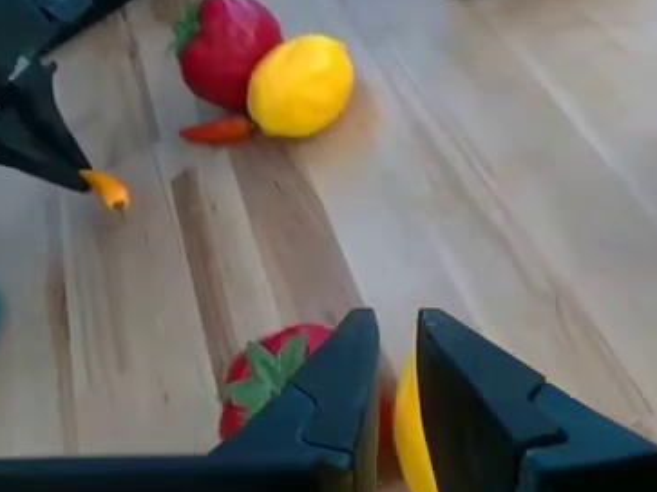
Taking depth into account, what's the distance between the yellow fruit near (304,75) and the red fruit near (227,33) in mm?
Straight-line distance, the yellow fruit near (304,75) to the red fruit near (227,33): 57 mm.
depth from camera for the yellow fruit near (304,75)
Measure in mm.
The distance between the lens and the yellow fruit near (304,75) is 324 mm.
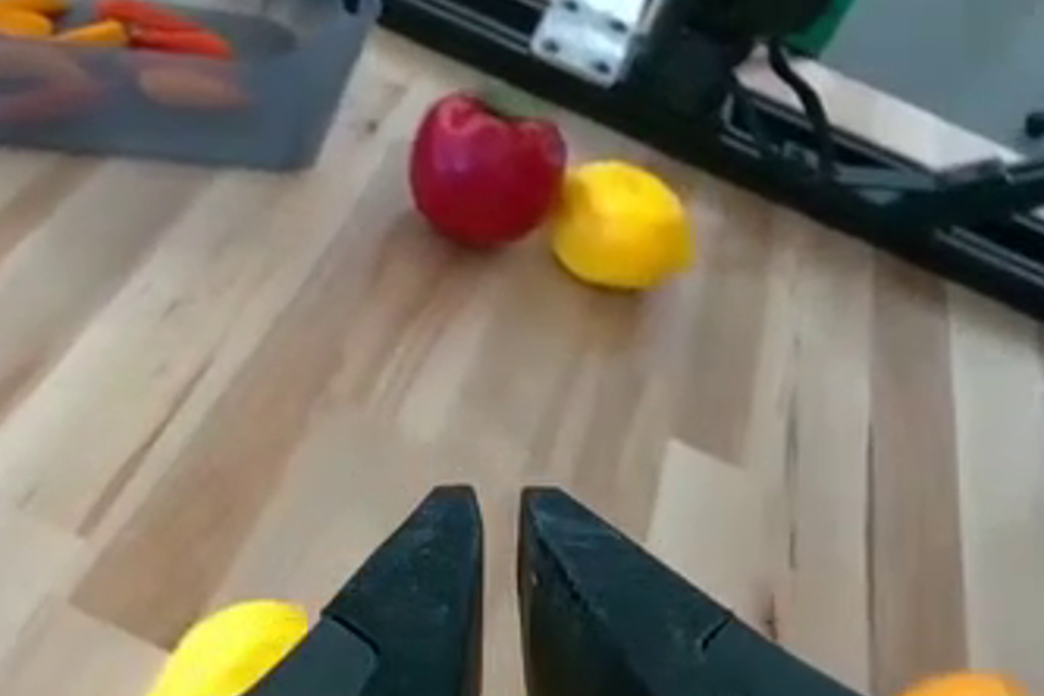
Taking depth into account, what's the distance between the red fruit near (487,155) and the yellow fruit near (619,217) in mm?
Straight-line distance, the red fruit near (487,155) to the yellow fruit near (619,217): 66 mm.
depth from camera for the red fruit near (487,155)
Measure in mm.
The distance between the lens and the red fruit near (487,155) is 423 mm.
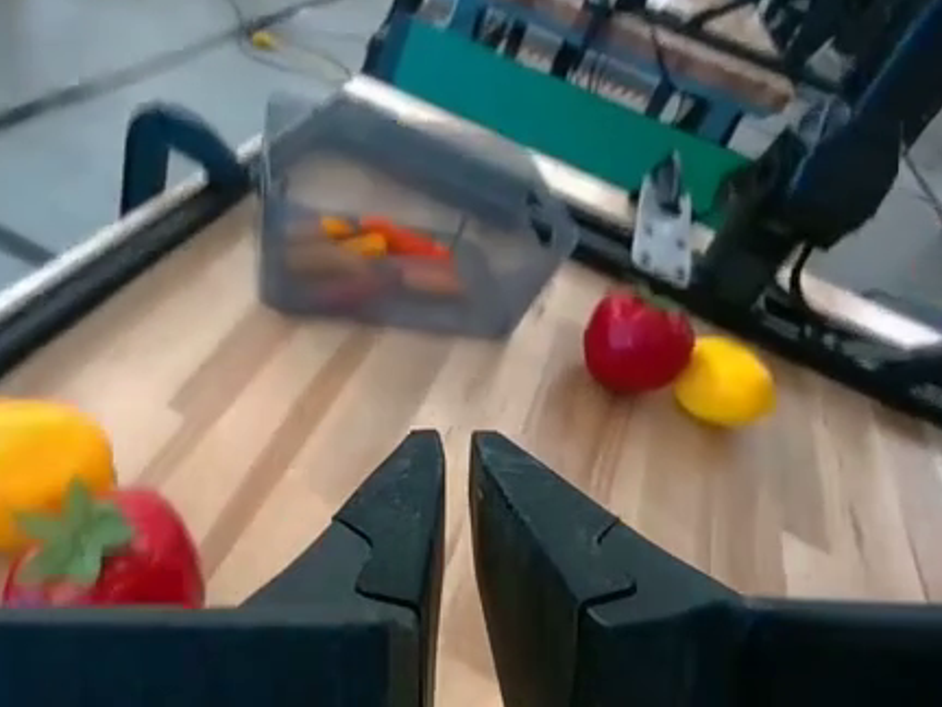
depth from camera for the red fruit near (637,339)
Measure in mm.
The distance between the lens and the red fruit near (637,339) is 438 mm.
